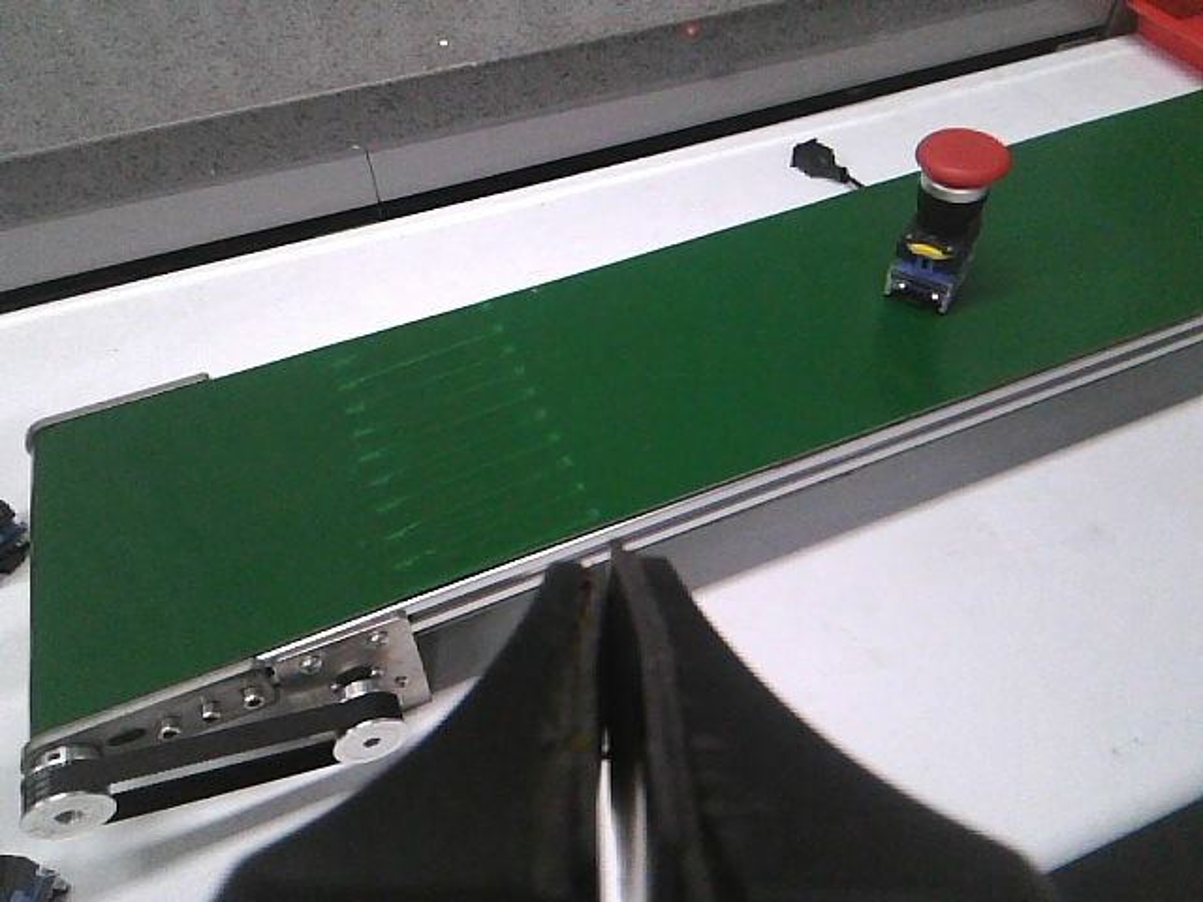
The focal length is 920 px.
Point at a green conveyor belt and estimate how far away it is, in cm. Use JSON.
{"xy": [222, 517], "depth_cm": 36.8}
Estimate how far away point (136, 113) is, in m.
0.528
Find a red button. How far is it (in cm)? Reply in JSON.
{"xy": [959, 158], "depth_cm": 37.1}
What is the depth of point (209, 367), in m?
0.524
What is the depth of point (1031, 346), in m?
0.411
